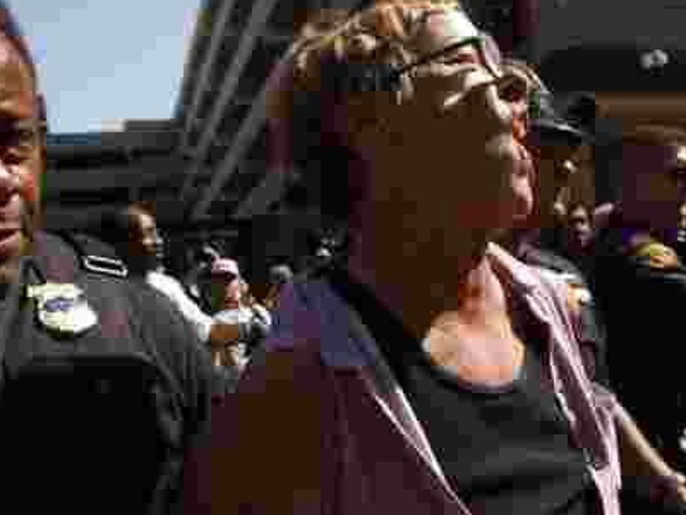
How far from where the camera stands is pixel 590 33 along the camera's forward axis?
18176mm

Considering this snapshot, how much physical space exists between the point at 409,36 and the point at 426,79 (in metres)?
0.09

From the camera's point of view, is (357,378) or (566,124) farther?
(566,124)

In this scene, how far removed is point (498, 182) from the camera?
1.62 metres

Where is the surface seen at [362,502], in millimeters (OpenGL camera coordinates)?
(30, -359, -1345)

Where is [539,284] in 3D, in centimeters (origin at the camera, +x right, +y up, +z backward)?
(40, -5, -187)

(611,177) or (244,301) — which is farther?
(244,301)

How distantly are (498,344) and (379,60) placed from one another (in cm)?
55

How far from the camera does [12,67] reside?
4.14 feet

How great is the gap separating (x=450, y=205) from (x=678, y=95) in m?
17.3

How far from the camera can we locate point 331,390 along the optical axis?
4.56ft

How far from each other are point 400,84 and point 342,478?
681mm

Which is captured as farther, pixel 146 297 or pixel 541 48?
pixel 541 48

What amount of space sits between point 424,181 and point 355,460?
1.66 ft

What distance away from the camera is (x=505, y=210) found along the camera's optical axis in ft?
5.36

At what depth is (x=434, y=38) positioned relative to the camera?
165 centimetres

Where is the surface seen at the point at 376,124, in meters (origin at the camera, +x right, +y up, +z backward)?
(0.06, 0.23, -1.64)

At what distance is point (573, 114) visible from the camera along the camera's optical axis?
275 centimetres

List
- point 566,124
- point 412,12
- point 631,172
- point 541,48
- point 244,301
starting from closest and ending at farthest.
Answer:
point 412,12 → point 566,124 → point 631,172 → point 244,301 → point 541,48

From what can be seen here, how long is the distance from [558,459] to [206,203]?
80607 millimetres

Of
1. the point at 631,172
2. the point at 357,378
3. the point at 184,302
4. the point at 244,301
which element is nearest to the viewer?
the point at 357,378

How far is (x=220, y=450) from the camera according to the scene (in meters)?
1.28

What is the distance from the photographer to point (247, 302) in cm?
868
